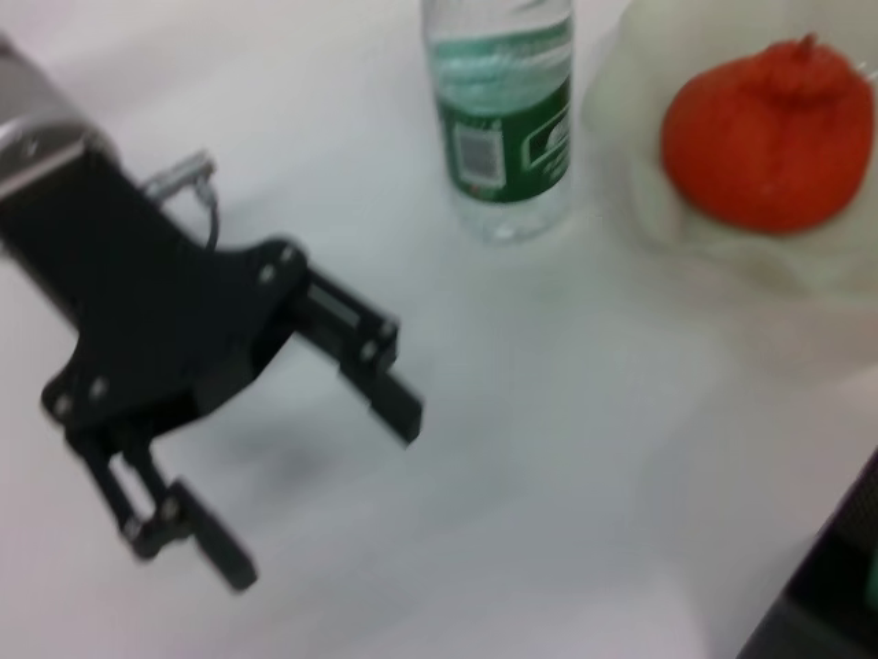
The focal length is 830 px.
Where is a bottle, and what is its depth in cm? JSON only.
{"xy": [498, 54], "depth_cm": 31.4}
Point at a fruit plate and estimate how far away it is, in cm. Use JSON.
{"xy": [668, 40], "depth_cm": 40.5}
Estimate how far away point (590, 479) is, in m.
0.33
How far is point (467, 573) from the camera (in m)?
0.32
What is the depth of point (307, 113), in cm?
46.7
